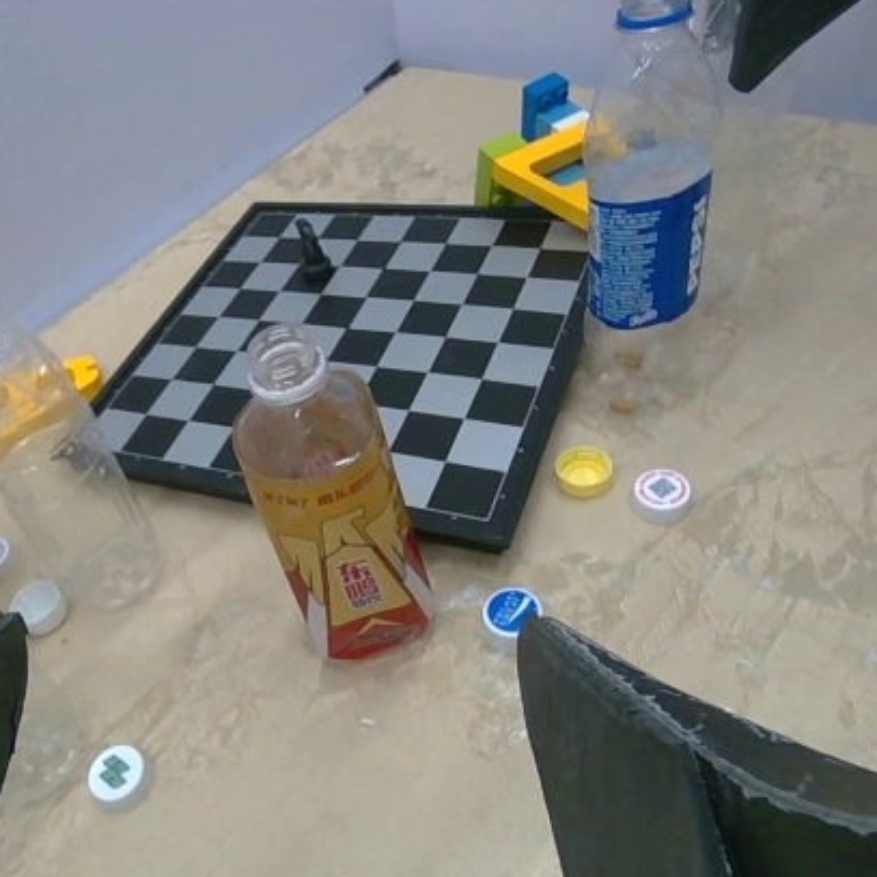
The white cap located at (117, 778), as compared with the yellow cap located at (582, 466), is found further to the left in the image.
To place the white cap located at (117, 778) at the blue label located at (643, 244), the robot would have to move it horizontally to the right in the image.
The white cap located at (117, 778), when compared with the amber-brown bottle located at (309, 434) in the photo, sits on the left.
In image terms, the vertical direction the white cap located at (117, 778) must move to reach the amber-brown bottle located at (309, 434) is up.
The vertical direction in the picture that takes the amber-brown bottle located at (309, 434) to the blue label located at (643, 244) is up.
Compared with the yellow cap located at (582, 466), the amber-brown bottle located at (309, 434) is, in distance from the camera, closer.
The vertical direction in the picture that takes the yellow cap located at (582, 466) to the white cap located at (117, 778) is down.
